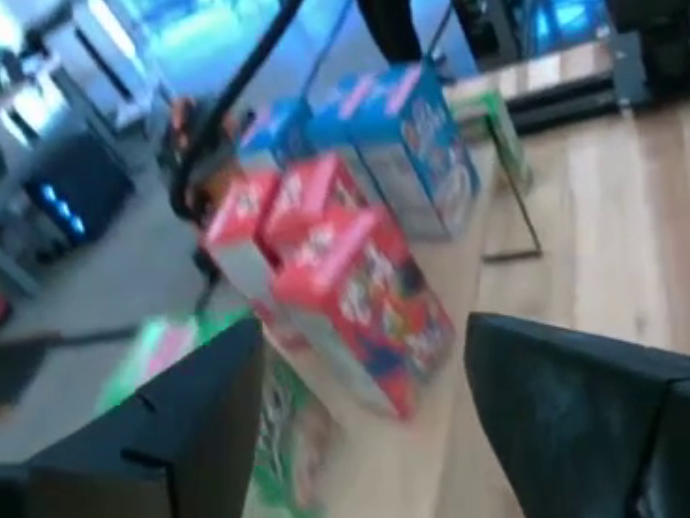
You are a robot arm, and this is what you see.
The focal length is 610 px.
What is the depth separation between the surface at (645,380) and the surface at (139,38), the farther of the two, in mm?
3524
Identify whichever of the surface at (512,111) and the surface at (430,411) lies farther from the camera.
surface at (512,111)
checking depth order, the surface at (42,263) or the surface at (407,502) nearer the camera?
surface at (407,502)
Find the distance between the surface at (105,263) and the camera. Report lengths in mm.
2956
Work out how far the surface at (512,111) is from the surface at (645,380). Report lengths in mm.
816
